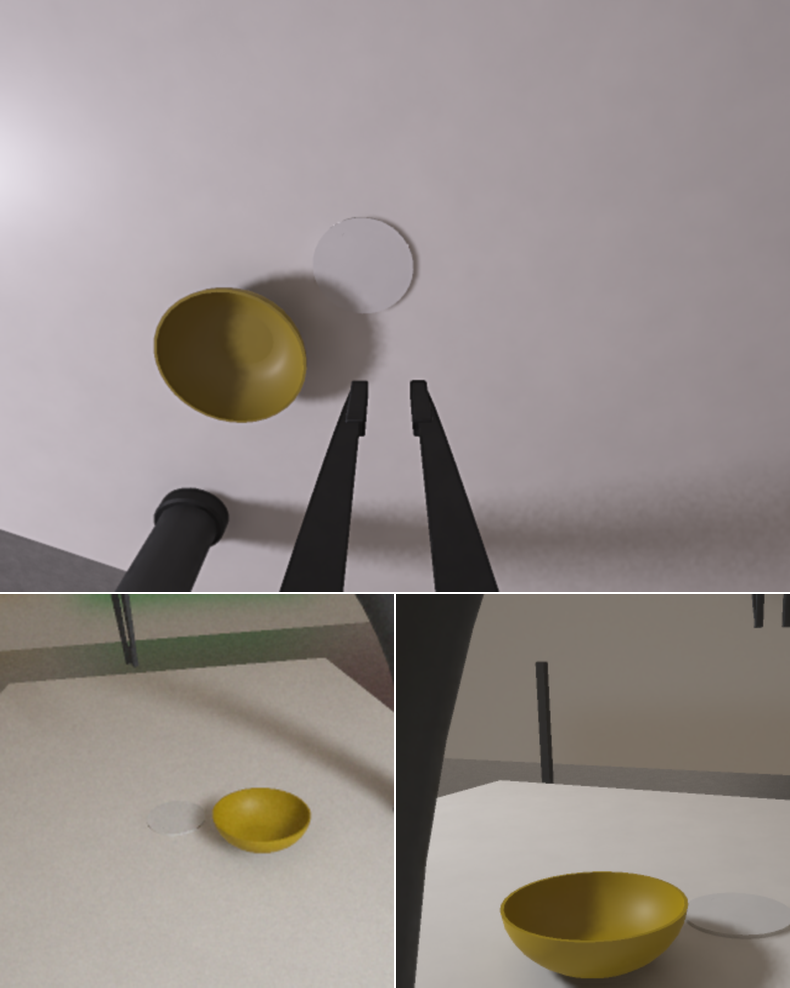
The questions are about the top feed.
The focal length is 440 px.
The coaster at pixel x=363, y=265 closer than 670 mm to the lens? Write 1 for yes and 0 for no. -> 1
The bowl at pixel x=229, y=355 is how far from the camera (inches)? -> 19.0 in
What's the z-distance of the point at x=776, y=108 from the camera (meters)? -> 0.386 m
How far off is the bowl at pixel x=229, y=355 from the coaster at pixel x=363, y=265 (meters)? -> 0.182 m
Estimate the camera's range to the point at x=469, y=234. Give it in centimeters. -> 43.2 cm
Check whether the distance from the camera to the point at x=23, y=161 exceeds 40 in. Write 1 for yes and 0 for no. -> 0
